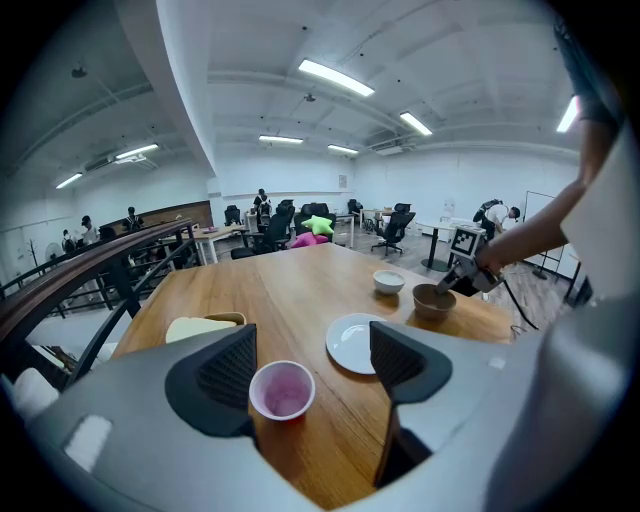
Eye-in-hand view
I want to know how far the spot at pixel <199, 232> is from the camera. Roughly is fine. Approximately 195 cm
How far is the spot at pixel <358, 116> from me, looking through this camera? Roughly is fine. Approximately 327 cm
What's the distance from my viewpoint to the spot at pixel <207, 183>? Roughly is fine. Approximately 390 cm
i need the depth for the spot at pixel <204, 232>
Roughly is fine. Approximately 183 cm
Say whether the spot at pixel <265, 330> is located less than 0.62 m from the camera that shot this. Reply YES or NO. YES
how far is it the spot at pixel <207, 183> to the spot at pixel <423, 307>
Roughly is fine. Approximately 569 cm
